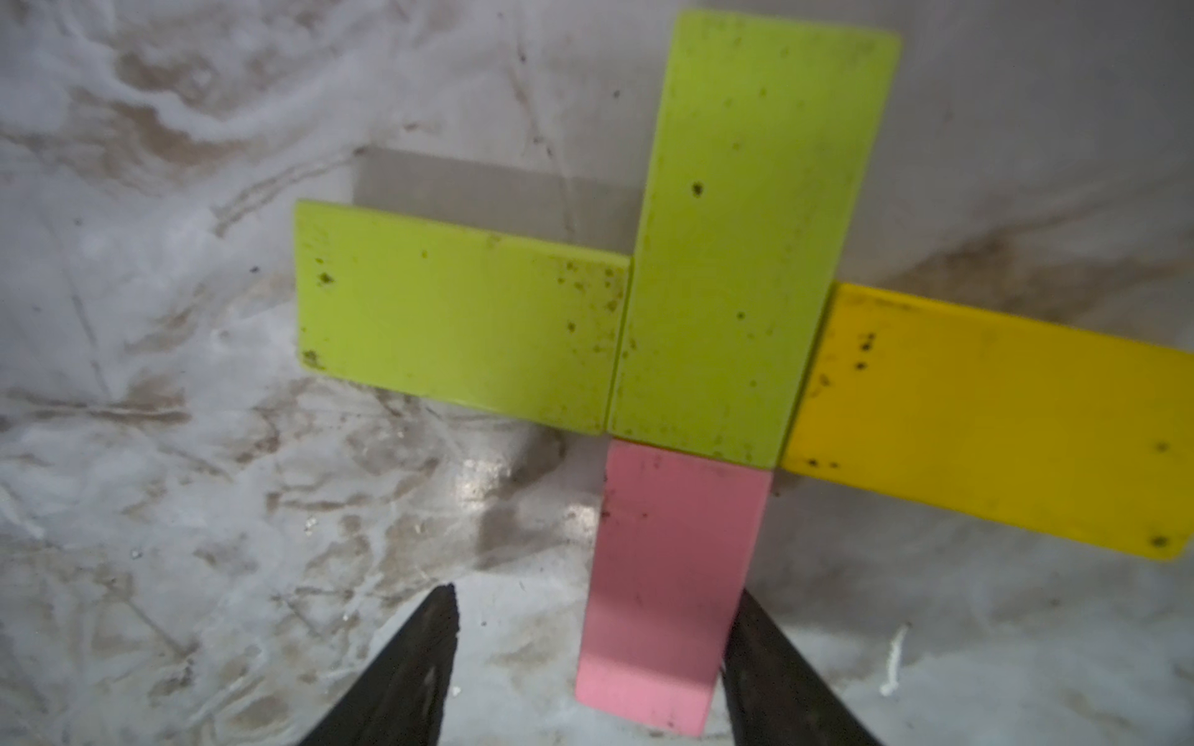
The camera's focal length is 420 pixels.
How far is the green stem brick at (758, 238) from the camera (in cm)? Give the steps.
Real size ≈ 2.9 cm
Opposite edges: (640, 217), (840, 254)
Apparent size = √((840 - 640)² + (254 - 217)²) = 203 px
Depth = focal length · real size / apparent size = 420 · 2.9 / 203 = 6.0 cm
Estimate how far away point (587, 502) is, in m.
0.095
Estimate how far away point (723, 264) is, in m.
0.063
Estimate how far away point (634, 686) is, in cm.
8.7
